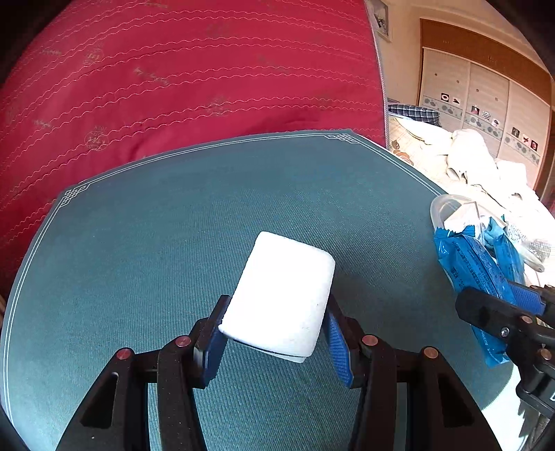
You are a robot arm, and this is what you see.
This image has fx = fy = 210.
Query: For the log: distance between pixel (211, 356) and pixel (324, 142), in millimeters? A rough figure will do. Spell it out.
Result: four hundred fifty-eight millimetres
Query: Has pixel (426, 208) got more than 500 millimetres of space between it and the camera? (Y/N)
Result: N
Query: i need the depth for pixel (324, 142)
Give it in millimeters. A rough figure will do. Spell it out.
Result: four hundred twenty-three millimetres
